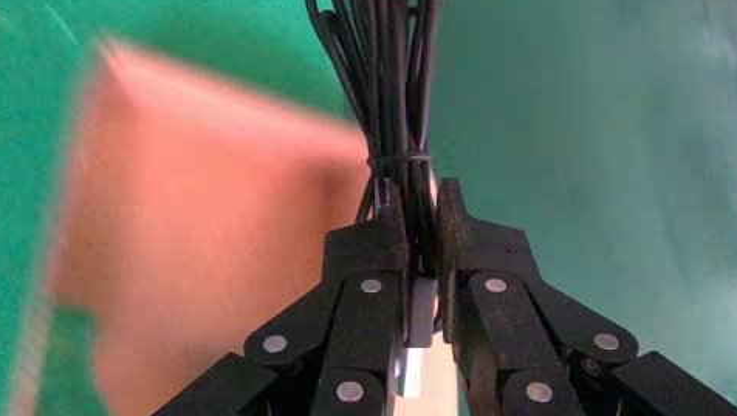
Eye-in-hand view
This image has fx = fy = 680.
[INFO] camera depth of the point at column 30, row 393: 30.1 centimeters
[INFO] range to the point at column 191, row 308: 35.9 centimeters
[INFO] the point at column 169, row 218 depth value: 36.8 centimeters
